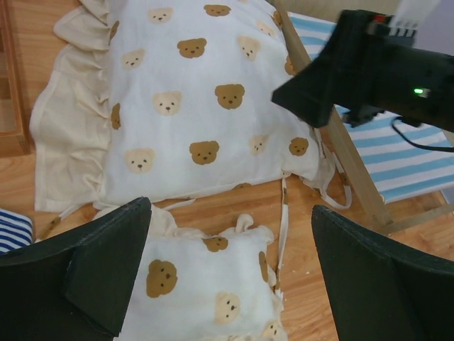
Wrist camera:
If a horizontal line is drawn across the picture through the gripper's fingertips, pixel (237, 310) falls below it.
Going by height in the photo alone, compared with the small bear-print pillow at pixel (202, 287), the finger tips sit higher.
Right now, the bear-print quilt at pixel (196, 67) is 0.273 m from the gripper tips.
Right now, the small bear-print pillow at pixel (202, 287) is 0.194 m from the gripper tips.
